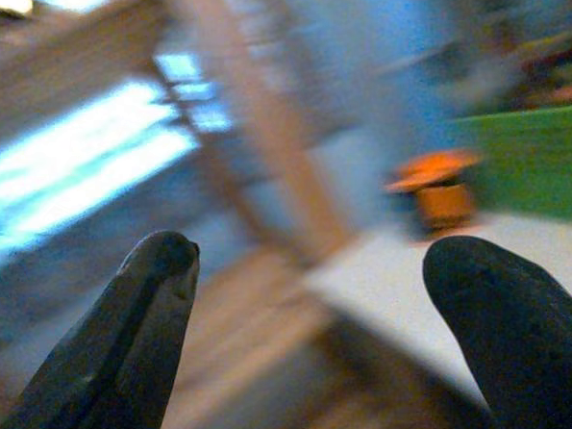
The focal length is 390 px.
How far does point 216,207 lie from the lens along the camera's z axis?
3.046 feet

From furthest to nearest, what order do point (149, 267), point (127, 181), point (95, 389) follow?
1. point (127, 181)
2. point (149, 267)
3. point (95, 389)

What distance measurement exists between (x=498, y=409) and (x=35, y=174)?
93.0cm

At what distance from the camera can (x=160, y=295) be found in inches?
2.98

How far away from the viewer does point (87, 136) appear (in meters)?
0.806

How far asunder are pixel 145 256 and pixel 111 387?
30 mm

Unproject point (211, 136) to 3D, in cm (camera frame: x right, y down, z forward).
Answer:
(-17.2, -18.0, 89.5)

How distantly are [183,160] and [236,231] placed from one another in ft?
0.695

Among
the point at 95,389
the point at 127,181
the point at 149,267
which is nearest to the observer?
the point at 95,389

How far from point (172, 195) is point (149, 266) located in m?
0.854

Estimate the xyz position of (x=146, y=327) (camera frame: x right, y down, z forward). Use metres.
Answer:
(-0.025, 0.020, 0.069)

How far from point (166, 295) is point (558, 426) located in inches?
2.80

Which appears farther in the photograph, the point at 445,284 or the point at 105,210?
the point at 105,210

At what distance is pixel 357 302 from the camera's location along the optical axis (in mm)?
412

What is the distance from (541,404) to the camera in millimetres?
65

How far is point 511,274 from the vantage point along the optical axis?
75mm

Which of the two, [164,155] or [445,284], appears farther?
[164,155]

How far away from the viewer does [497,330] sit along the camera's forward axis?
7.5 centimetres

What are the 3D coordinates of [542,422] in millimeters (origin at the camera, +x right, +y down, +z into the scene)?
(42, 34, 64)

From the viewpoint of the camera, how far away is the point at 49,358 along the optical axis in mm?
62

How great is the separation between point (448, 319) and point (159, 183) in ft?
2.827

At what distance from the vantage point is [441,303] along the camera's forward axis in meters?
0.094
